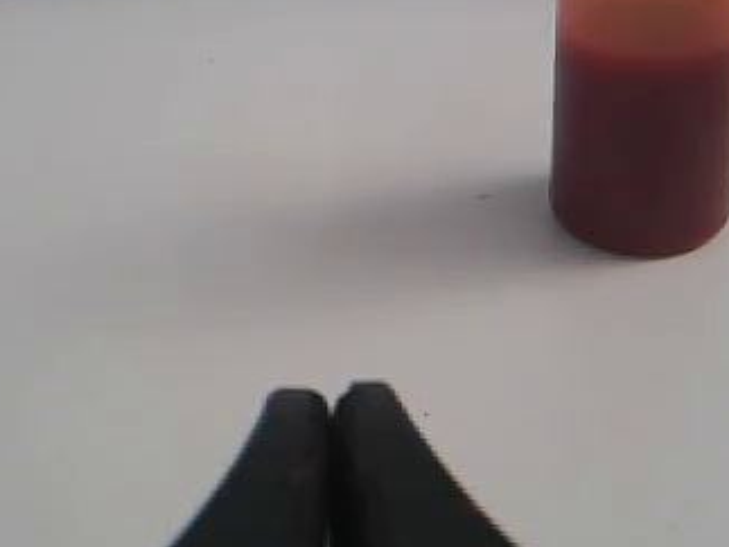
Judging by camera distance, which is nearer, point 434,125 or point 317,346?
point 317,346

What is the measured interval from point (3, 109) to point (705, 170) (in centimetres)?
35.1

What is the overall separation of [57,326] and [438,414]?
0.503ft

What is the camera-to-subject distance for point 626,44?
38.3 centimetres

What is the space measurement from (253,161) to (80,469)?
0.19 metres

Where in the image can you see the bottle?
(664, 14)

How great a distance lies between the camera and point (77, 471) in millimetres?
365

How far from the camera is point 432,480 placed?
102 millimetres

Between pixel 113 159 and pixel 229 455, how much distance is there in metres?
0.21

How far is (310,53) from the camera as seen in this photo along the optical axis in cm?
60.1

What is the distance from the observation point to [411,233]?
459mm

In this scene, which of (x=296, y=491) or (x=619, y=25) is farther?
(x=619, y=25)

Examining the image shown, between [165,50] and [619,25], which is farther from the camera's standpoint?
[165,50]

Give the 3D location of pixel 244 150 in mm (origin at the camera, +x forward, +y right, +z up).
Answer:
(522, -57, 58)

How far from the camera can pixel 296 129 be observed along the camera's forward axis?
21.06 inches

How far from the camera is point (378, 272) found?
0.44m

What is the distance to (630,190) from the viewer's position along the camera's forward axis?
416 millimetres

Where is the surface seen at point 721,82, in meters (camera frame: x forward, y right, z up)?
(0.399, 0.126, 0.068)
